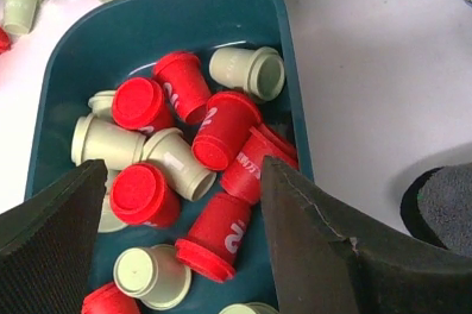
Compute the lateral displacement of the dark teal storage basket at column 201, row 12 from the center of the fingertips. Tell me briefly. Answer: It's 0.7 inches right.
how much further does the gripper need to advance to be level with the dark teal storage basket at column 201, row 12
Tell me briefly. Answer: That'd be 7.0 inches.
